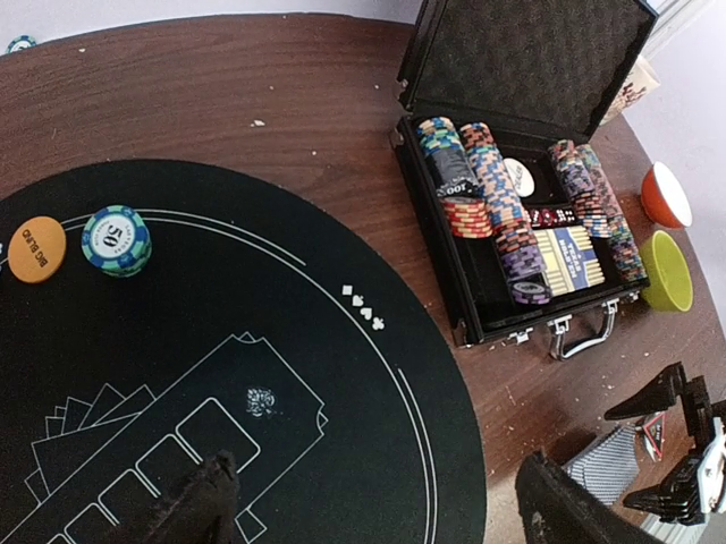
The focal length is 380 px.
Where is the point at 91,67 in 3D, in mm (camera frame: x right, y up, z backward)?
(-263, 200, -248)

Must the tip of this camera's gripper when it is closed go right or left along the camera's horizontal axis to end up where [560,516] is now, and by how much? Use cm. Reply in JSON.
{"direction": "right", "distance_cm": 4.0}

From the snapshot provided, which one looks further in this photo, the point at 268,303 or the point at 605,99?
the point at 605,99

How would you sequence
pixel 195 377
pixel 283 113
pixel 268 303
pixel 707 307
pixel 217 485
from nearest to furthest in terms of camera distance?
1. pixel 217 485
2. pixel 195 377
3. pixel 268 303
4. pixel 283 113
5. pixel 707 307

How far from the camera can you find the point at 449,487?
248mm

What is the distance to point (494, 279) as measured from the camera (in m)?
0.308

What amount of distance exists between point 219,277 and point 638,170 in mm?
693

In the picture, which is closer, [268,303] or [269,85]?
[268,303]

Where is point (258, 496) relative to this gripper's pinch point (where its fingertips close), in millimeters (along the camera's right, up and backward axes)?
(-72, -79, -108)

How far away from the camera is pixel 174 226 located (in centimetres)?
23.7

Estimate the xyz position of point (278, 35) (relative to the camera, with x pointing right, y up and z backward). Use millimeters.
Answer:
(-101, 263, -339)

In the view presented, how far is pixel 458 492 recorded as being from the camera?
0.249 meters

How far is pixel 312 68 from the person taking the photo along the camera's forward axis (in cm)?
33.8

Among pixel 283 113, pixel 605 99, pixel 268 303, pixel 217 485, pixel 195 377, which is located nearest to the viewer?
pixel 217 485

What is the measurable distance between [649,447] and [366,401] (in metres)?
0.364

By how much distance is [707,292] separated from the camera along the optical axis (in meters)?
0.545

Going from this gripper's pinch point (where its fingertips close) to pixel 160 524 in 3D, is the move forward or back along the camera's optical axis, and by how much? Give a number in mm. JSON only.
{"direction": "back", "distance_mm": 37}

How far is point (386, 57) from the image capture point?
38.5cm

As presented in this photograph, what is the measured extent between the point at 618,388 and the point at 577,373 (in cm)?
7.7

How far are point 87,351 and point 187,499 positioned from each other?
7.25 inches

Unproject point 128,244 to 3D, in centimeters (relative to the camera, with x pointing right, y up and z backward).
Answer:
(-13.7, 2.2, -18.3)

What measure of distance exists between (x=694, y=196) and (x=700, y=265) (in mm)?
143

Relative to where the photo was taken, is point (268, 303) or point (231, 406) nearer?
point (231, 406)

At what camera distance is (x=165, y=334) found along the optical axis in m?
0.213

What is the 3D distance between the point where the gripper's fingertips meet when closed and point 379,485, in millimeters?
161

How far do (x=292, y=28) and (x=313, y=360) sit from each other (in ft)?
1.150

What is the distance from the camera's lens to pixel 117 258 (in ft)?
0.586
